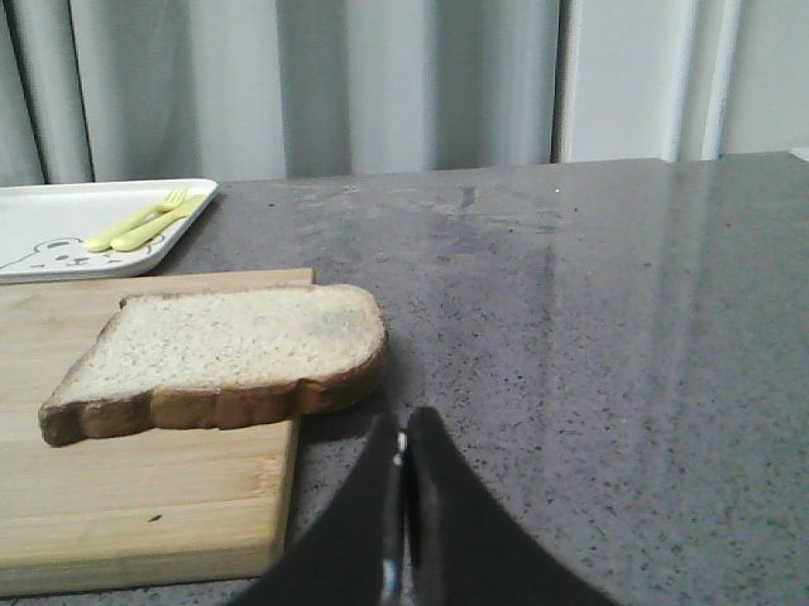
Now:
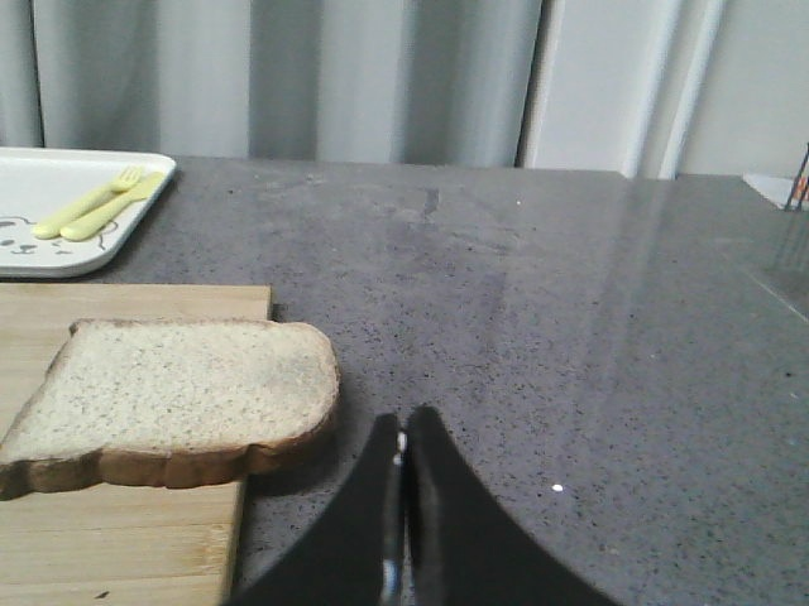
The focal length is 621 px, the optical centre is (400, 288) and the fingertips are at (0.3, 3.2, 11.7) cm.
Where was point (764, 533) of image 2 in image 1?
out of view
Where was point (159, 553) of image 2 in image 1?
[213, 482]
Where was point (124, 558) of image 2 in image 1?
[177, 487]
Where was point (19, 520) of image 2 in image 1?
[73, 462]
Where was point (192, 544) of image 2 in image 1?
[246, 473]
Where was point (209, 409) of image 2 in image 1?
[257, 355]
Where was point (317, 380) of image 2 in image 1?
[363, 327]
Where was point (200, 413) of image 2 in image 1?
[248, 358]
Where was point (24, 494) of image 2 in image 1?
[77, 440]
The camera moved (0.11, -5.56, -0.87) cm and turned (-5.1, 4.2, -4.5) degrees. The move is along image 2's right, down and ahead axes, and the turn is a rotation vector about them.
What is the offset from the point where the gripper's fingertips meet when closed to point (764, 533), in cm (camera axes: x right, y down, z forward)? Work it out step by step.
In image 1: out of view, so can't triangulate
Depth ~ 28.8 cm
Right of the camera ~ 16.7 cm
Down from the camera ~ 11.3 cm
Offset = (right, down, depth) - fingertips = (16.7, 11.3, 28.8) - (0.3, 3.2, 11.7) = (16.4, 8.1, 17.1) cm
Would the fingertips close on that exact spot? no
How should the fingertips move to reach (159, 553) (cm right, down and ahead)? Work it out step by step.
In image 1: (213, 482)
Lens distortion: small
Without the rotation = (213, 482) rotated by (5.1, -4.2, 4.5) degrees = (154, 410)
Parallax in y = 410 - 553 = -143 px
Pixels from centre = 410 - 288 = 122 px
Depth = (focal length * move down - pixels from centre * move ahead) / parallax = (621 * (-5.56) - 122 * (-0.87)) / (-143) = (-3452.76 - (-106.14)) / (-143) = -3346.62 / (-143) = 23.4 cm
Right of the camera = (x - centre x) * depth / focal length = (159 - 400) * 23.4 / 621 = -9.1 cm
Down from the camera = (y - centre y) * depth / focal length = (553 - 288) * 23.4 / 621 = 10.0 cm
Offset = (right, down, depth) - fingertips = (-9.1, 10.0, 23.4) - (0.3, 3.2, 11.7) = (-9.4, 6.8, 11.7) cm
Would the fingertips close on that exact spot? no
